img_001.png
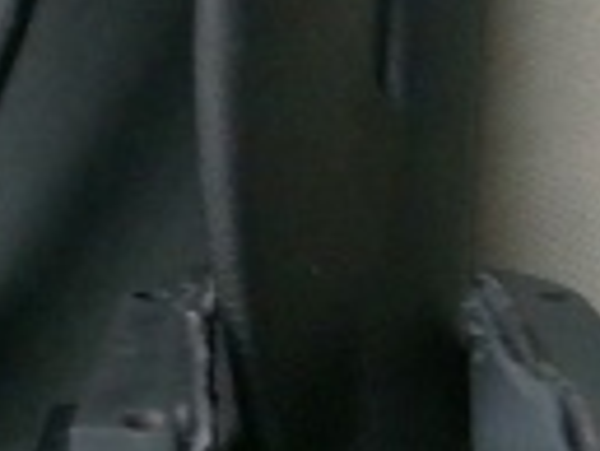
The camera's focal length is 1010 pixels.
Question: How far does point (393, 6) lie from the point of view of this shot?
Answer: about 10.8 cm

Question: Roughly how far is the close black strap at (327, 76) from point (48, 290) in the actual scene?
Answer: about 6.9 cm

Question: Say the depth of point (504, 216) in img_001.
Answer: about 13.8 cm

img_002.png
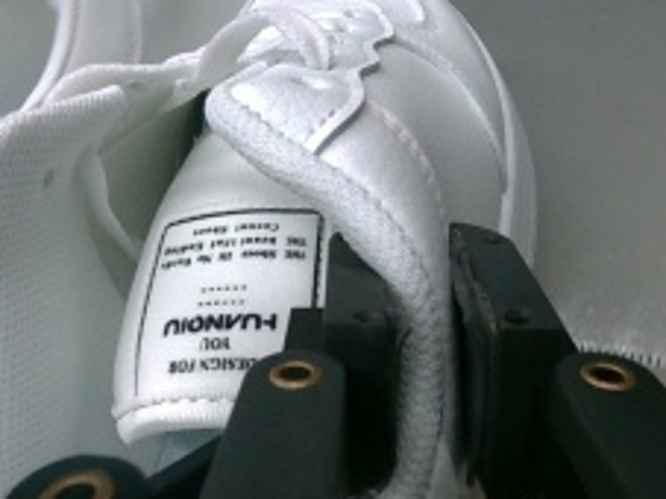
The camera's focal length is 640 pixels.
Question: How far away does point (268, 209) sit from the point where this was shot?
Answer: about 11.1 cm

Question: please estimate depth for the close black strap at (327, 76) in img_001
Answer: about 9.4 cm

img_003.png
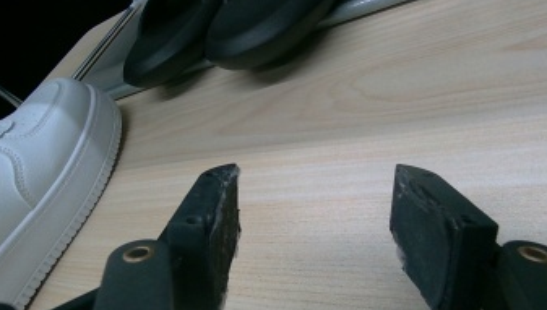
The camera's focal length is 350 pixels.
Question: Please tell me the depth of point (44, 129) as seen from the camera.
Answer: about 24.7 cm

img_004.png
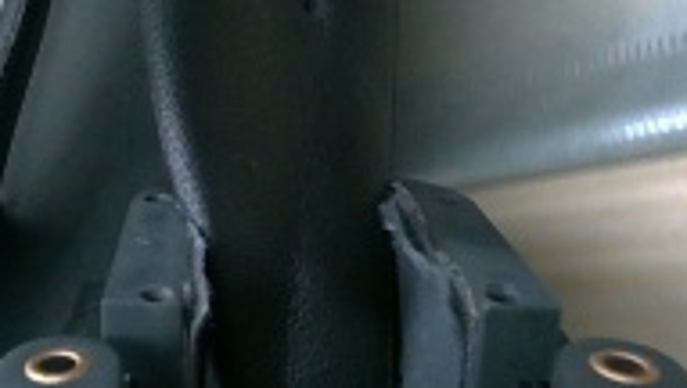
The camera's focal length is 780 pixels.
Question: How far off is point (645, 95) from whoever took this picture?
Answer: about 17.0 cm

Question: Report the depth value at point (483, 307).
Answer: about 7.3 cm

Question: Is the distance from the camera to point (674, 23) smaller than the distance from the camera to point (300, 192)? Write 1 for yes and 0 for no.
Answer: 0

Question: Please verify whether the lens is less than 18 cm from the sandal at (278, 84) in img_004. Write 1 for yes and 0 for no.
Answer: 1

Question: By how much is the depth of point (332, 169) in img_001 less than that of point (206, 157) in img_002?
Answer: 3.8 cm

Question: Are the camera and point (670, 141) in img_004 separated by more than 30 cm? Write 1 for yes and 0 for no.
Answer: 0

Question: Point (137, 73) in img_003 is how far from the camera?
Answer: about 27.2 cm

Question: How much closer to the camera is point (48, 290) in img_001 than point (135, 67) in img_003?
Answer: 12.7 cm

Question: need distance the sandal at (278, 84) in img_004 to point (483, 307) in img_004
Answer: about 3.5 cm

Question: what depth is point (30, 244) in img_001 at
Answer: about 15.5 cm

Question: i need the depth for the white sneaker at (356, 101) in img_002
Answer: about 10.2 cm

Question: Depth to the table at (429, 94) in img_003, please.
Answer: about 15.6 cm

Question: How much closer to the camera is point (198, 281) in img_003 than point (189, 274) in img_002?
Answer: 3.3 cm

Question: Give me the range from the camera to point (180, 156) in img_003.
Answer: about 23.3 cm

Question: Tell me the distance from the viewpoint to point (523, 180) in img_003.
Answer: about 11.3 cm

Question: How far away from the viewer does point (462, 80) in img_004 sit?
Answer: about 20.0 cm

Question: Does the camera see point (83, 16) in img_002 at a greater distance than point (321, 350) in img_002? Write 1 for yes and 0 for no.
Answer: 1

